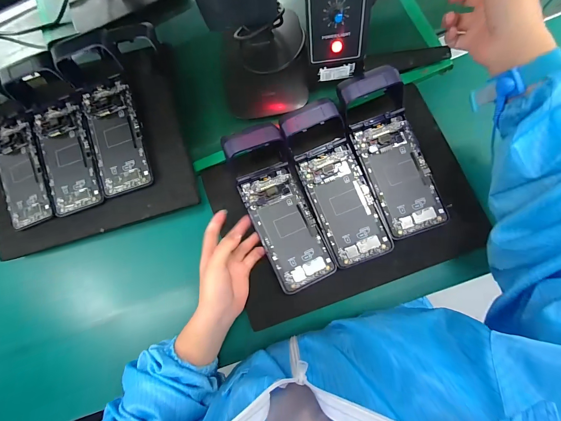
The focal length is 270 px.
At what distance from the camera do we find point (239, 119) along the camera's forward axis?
1.370 ft

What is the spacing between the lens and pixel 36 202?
399 millimetres

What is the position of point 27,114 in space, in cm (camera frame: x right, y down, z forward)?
(-36.7, -14.0, 39.6)

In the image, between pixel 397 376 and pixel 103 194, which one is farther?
pixel 103 194

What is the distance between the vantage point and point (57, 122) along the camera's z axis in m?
0.394

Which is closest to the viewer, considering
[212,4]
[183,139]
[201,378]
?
[212,4]

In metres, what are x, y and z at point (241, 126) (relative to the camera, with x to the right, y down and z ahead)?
(-0.060, -0.127, 0.414)

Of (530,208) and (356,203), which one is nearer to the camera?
(530,208)

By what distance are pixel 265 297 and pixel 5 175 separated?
0.436 m

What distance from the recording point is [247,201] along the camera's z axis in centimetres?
36.7

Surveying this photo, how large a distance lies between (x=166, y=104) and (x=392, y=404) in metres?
0.430

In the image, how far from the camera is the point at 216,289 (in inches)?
12.16

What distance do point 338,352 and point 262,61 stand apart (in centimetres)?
40.4

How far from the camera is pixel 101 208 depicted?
0.390 m

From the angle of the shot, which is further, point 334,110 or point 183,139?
point 183,139

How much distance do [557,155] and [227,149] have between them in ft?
1.086

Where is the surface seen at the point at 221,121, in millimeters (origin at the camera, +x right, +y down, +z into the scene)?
(-90, -135, 413)

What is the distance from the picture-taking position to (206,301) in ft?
1.010

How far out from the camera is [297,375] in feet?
0.774

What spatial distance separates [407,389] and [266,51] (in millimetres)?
445

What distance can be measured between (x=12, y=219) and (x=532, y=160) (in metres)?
0.656

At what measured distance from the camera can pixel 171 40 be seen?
449 mm

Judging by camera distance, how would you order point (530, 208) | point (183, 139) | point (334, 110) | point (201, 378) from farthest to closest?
1. point (183, 139)
2. point (334, 110)
3. point (201, 378)
4. point (530, 208)
